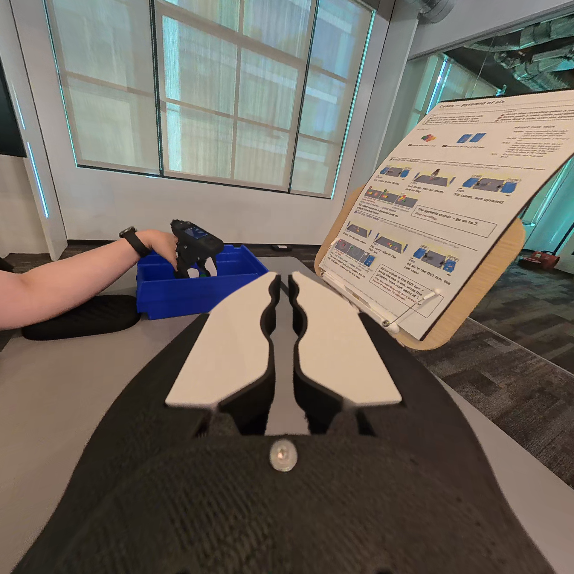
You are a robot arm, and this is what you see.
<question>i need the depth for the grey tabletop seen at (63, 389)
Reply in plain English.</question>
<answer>Approximately 0.36 m.</answer>
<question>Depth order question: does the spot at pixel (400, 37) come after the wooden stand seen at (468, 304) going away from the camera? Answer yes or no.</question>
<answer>yes</answer>
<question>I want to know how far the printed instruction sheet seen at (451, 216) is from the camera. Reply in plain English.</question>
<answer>It's 0.38 m away.</answer>
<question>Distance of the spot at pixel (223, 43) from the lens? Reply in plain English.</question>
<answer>It's 2.33 m away.</answer>
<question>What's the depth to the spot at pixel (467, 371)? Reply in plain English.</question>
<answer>Roughly 1.69 m from the viewpoint.</answer>
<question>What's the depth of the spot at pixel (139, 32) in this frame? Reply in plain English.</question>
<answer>About 2.05 m.</answer>
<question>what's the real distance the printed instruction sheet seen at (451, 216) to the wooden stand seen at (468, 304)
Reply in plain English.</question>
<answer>Best guess: 0.14 m.</answer>
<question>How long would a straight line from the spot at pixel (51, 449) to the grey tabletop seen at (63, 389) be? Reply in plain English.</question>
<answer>Roughly 0.10 m in a straight line.</answer>
